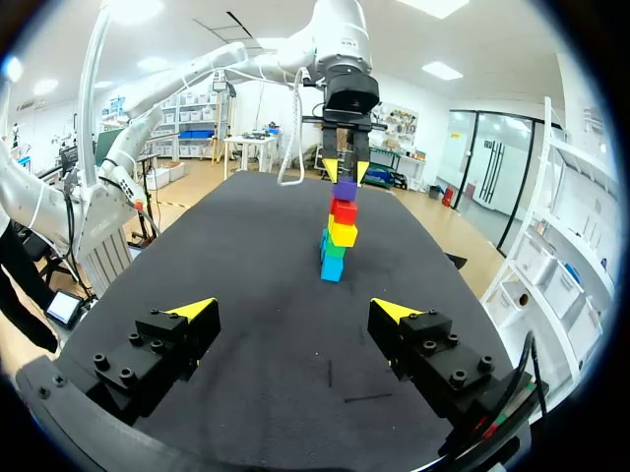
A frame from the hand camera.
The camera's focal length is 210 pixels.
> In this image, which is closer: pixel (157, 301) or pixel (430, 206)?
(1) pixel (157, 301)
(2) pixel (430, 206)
1
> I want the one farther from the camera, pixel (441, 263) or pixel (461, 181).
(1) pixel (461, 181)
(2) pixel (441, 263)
1
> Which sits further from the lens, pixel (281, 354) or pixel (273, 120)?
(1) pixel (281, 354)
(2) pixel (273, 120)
2
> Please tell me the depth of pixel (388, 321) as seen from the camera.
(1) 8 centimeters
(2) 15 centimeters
1
